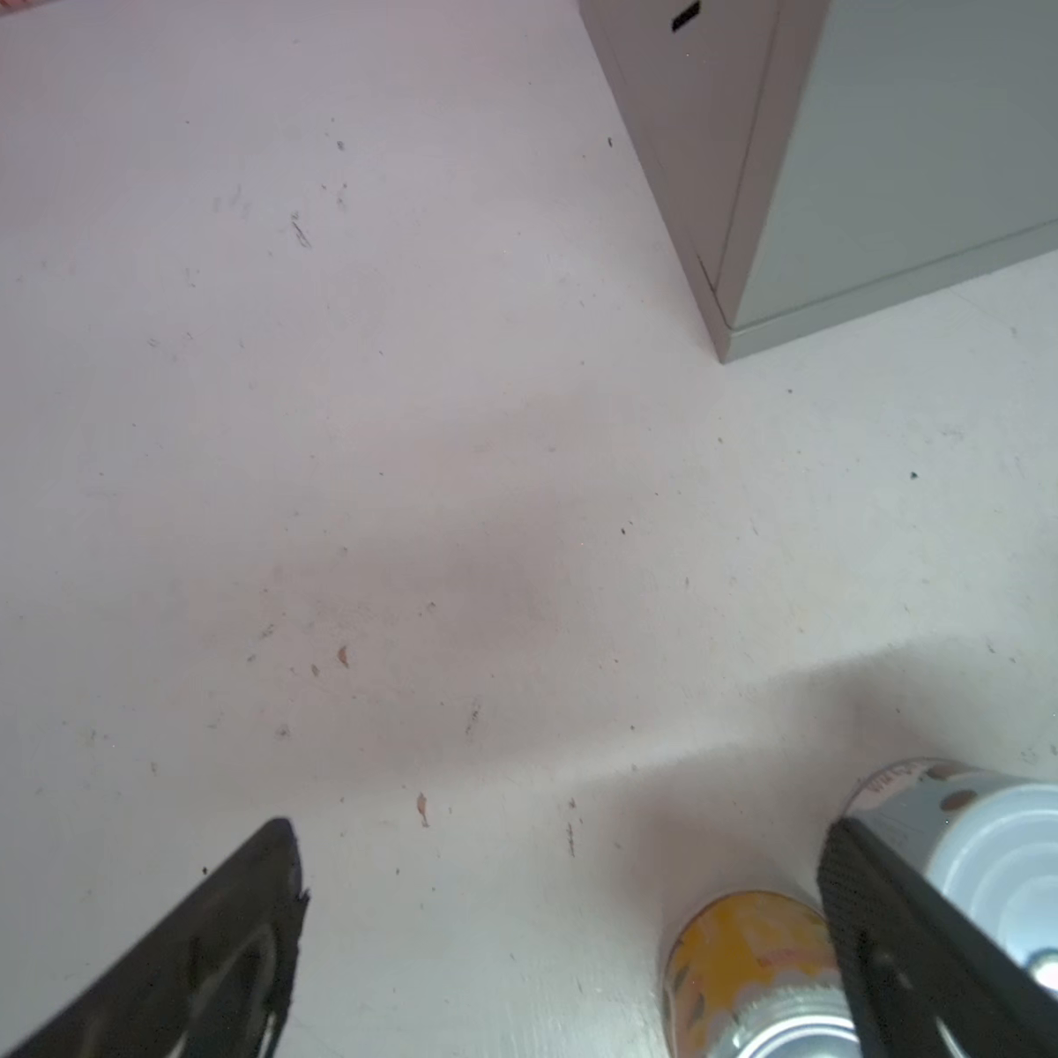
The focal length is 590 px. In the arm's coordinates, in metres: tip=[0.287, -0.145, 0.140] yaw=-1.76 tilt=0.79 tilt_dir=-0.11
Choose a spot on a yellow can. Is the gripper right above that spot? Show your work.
Yellow can: at (752, 982)
Going straight down, the gripper lands at: (584, 788)
Offset right in the image: about 0.041 m
Offset up in the image: about -0.036 m
Image right, in the arm's axes = (cos(yaw), sin(yaw)) = (cos(-1.76), sin(-1.76)) = (-0.188, -0.982)
Image up, in the arm's axes = (-sin(yaw), cos(yaw)) = (0.982, -0.188)
Move = offset right * image right + offset up * image up = 0.041 * (-0.188, -0.982) + (-0.036) * (0.982, -0.188) = (-0.043, -0.033) m
Target = tip + move = (0.287, -0.145) + (-0.043, -0.033) = (0.244, -0.178) m
Distance to move = sqrt((-0.043)^2 + (-0.033)^2) = 0.054 m
Lined up (within 0.02 m)? 0.054 >= 0.02, so no
